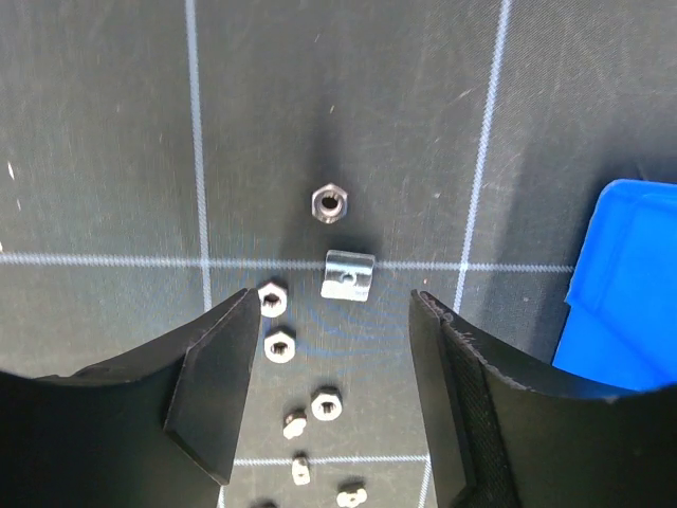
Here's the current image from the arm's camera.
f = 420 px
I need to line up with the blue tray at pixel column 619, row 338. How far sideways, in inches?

right 4.2

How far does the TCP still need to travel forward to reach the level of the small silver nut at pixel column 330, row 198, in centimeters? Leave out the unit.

3.8

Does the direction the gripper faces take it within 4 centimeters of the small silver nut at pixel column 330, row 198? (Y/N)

Y.

